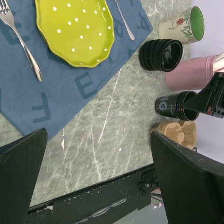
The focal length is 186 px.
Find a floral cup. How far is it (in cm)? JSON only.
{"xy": [181, 24], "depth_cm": 55.8}
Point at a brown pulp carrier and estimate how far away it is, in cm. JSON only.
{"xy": [177, 131], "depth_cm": 60.4}
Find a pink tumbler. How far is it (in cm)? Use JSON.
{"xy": [191, 75], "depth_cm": 59.4}
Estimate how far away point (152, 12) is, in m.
0.598
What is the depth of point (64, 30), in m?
0.387
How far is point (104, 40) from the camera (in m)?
0.454
